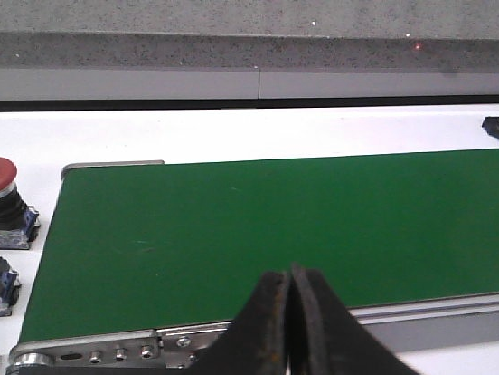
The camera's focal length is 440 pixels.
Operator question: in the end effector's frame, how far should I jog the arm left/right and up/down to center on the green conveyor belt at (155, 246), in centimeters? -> It's 9.0 centimeters to the left and 6.9 centimeters down in the gripper's frame.
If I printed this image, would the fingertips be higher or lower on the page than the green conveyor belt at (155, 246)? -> The fingertips are lower in the image.
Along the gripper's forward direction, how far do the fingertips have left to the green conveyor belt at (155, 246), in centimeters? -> Close to 18.5 centimeters.
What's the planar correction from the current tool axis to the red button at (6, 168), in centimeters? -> Aligning the claw with the red button at (6, 168) in the gripper frame takes 21.2 centimeters to the left and 2.7 centimeters down.
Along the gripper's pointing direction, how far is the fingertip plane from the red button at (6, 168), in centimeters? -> Roughly 23.9 centimeters.
